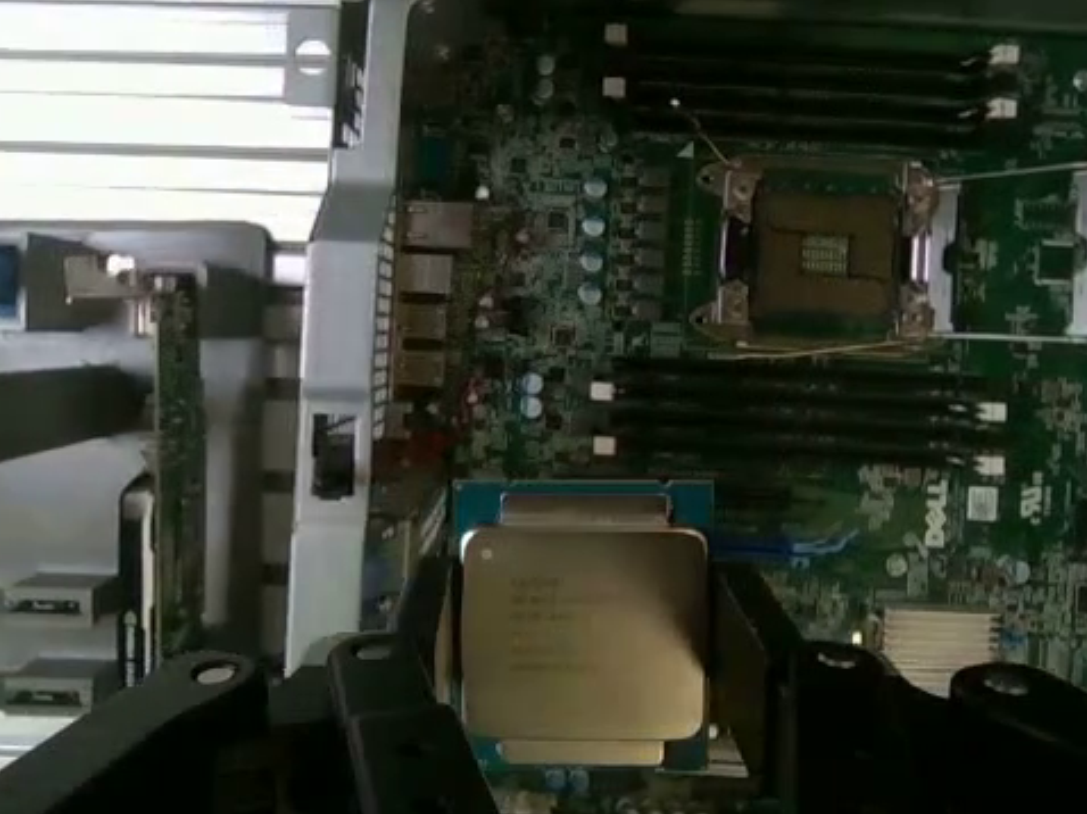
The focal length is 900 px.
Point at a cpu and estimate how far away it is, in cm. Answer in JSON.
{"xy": [587, 642], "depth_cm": 13.5}
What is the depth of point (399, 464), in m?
0.323
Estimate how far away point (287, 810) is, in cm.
9.7
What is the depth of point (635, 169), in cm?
35.6
